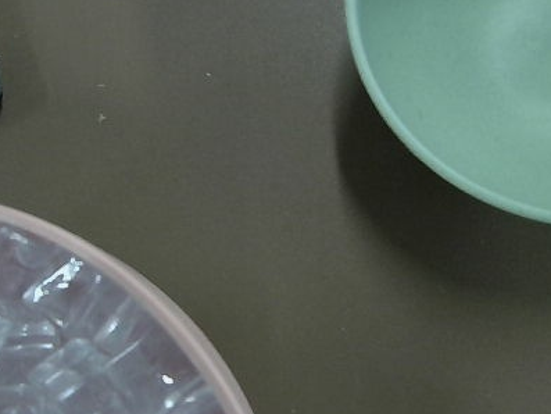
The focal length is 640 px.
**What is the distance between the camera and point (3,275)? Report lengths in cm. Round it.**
Approximately 19 centimetres.

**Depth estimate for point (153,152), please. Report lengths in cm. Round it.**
25 centimetres, roughly.

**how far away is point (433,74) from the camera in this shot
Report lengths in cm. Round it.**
Close to 22 centimetres.

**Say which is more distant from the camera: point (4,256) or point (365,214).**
That's point (365,214).

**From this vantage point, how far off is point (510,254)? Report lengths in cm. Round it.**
Somewhere near 24 centimetres.

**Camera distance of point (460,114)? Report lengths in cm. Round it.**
Close to 22 centimetres.

